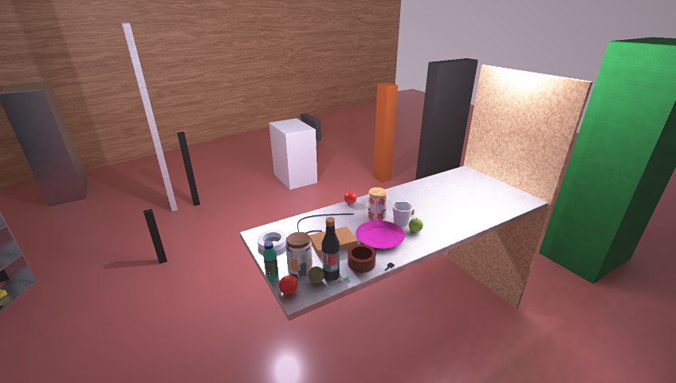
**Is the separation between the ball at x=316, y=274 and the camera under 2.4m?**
yes

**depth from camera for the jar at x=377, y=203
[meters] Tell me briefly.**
1.49m or so.

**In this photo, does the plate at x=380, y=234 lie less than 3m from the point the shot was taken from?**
yes

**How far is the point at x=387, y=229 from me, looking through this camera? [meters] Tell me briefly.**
It's roughly 1.47m from the lens.

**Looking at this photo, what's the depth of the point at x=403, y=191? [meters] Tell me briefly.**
The camera is 1.78m from the point at x=403, y=191.

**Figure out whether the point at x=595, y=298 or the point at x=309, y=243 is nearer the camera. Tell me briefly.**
The point at x=309, y=243 is the nearer one.

